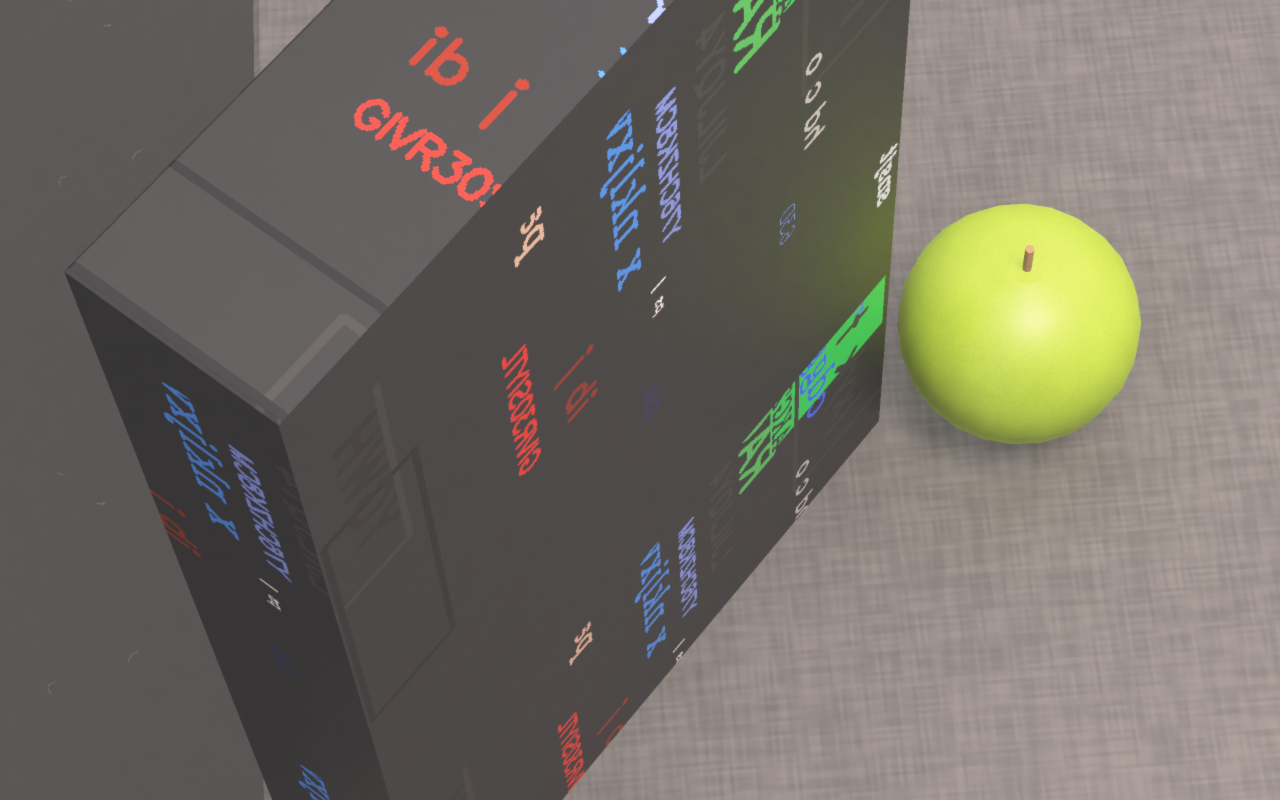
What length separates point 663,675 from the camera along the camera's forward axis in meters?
0.839

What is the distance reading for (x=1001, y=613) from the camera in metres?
0.848

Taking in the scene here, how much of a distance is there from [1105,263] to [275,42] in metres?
0.269

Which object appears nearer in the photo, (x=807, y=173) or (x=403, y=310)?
(x=403, y=310)

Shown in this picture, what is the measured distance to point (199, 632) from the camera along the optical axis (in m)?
1.615

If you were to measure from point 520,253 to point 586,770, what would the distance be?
27.1 cm

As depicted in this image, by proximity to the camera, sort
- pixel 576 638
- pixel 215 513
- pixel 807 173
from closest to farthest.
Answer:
pixel 215 513, pixel 807 173, pixel 576 638

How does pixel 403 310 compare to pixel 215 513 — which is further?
pixel 215 513

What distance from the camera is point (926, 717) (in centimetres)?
83.4

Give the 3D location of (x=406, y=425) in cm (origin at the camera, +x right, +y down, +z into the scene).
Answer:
(-4.4, 0.5, 59.2)

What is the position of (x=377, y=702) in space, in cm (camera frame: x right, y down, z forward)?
(-5.6, 6.5, 66.5)

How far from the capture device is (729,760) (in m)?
0.830

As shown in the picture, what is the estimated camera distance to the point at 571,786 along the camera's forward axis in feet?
2.710

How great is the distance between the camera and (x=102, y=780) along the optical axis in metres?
1.579

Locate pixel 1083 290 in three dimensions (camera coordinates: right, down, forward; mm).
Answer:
(118, -29, 827)

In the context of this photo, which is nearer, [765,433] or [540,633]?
[540,633]

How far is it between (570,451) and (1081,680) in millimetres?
219

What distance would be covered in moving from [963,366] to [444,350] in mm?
273

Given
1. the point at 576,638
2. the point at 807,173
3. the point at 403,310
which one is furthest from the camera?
the point at 576,638

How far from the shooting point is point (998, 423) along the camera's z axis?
2.748ft

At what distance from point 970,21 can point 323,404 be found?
0.430m

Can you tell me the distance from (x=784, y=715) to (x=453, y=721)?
147 millimetres

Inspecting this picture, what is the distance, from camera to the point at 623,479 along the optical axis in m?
0.717
